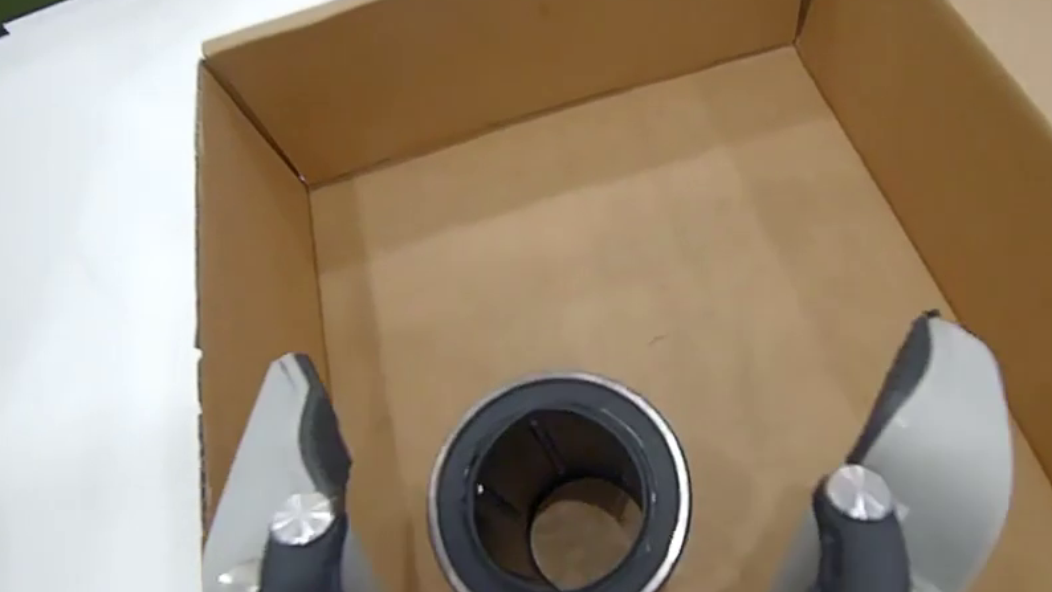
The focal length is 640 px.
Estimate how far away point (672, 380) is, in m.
0.195
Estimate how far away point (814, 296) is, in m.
0.200
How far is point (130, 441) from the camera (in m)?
0.211
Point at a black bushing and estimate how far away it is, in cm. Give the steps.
Pixel: (468, 523)
Opposite edges: (428, 506), (690, 506)
Apparent span = 690 - 428 = 262 px
True span ≈ 4.9 cm
Depth = focal length × true span / apparent span = 640 × 4.9 / 262 = 12.0 cm
